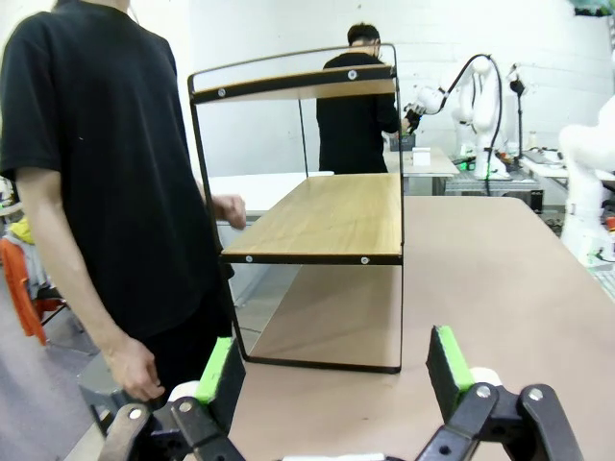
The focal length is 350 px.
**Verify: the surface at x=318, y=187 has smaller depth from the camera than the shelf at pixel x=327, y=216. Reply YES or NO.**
NO.

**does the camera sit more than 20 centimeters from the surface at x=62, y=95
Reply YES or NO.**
YES.

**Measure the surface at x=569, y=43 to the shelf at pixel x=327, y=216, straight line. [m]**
About 3.964 meters.

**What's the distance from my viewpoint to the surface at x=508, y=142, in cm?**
About 248.6 centimeters.

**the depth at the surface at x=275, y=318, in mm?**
About 539 millimeters.

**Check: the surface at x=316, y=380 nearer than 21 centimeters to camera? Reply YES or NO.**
NO.

